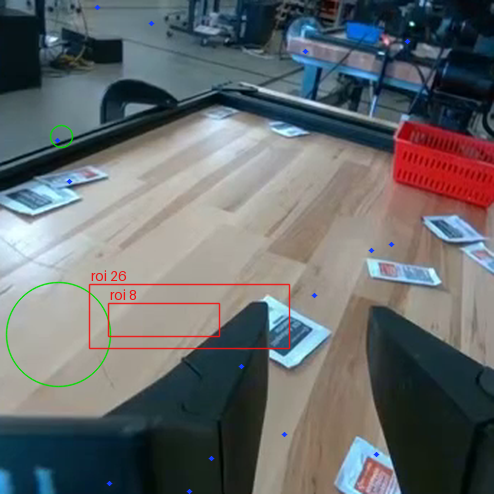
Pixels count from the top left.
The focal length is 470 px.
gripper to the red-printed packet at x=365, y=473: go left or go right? Right
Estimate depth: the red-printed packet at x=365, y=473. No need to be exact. 243 mm
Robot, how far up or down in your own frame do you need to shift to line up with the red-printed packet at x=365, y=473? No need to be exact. 137 mm down
